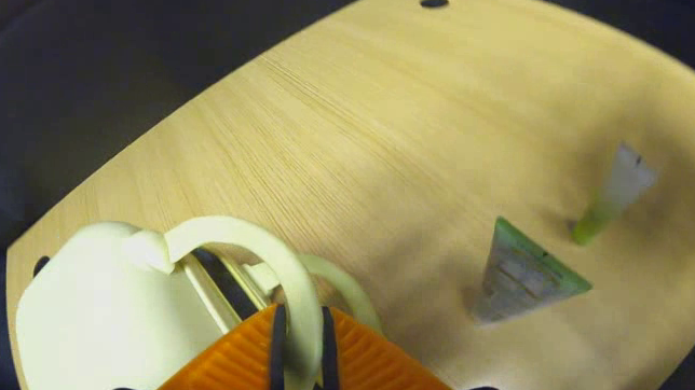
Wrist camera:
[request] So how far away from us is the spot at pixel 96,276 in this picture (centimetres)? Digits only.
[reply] 15.1
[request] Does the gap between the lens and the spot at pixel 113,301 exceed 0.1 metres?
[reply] Yes
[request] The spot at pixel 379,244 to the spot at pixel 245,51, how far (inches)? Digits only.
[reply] 14.8
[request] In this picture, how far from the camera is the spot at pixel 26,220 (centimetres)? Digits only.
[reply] 42.4
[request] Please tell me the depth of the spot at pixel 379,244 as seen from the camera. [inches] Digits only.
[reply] 11.0
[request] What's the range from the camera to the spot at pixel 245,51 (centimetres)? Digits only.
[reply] 45.1
